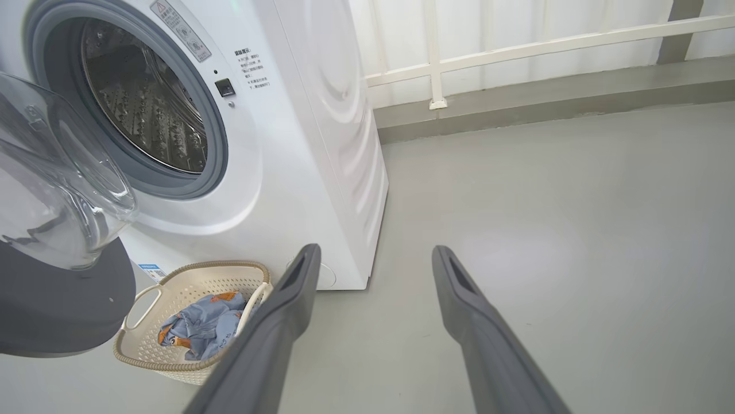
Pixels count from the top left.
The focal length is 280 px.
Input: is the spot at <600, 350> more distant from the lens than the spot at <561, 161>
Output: nope
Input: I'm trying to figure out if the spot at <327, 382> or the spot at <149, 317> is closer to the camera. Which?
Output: spot at <327, 382>
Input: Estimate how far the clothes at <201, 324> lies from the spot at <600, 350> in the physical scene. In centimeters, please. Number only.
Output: 69.8
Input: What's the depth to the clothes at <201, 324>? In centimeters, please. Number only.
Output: 55.5
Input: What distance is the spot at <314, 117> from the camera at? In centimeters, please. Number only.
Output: 42.8
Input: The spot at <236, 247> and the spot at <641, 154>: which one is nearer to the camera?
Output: spot at <236, 247>
